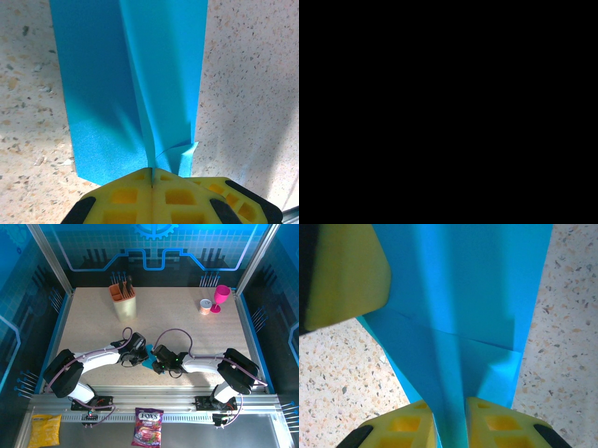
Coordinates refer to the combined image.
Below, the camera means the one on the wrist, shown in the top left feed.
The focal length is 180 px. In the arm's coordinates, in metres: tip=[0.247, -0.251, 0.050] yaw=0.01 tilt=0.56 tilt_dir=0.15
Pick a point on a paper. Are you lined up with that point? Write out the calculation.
Paper: pixel (140, 70)
Spot straight below the gripper: (124, 145)
Gap right in the image ≈ 0.014 m
Gap up in the image ≈ 0.048 m
Image right, in the arm's axes = (cos(yaw), sin(yaw)) = (cos(0.01), sin(0.01)) = (1.000, 0.010)
Image up, in the arm's axes = (-sin(yaw), cos(yaw)) = (-0.010, 1.000)
Move = gap right × image right + gap up × image up = 0.014 × (1.000, 0.010) + 0.048 × (-0.010, 1.000) = (0.014, 0.048) m
Target = tip + move = (0.247, -0.251) + (0.014, 0.048) = (0.261, -0.203) m
Distance to move = √(0.014² + 0.048²) = 0.050 m
Lined up (within 0.02 m)? 0.050 ≥ 0.02, so no
